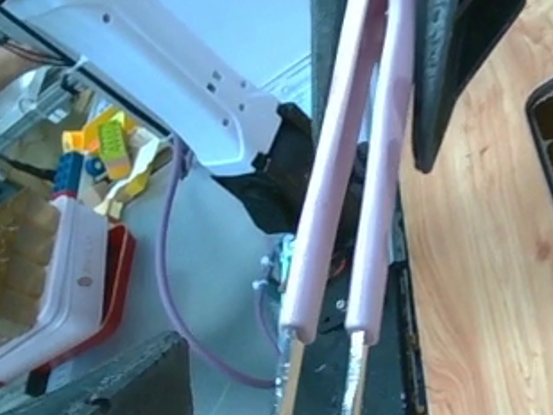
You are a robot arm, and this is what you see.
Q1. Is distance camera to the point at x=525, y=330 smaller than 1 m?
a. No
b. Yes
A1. b

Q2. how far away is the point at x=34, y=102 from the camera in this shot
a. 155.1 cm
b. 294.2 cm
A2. a

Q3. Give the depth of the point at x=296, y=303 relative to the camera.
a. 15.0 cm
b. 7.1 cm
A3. a

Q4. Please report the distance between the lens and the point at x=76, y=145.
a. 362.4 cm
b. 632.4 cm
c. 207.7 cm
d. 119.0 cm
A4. d

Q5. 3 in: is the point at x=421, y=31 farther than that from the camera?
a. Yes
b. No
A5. a

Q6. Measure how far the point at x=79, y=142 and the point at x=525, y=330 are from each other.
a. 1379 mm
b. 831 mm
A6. b

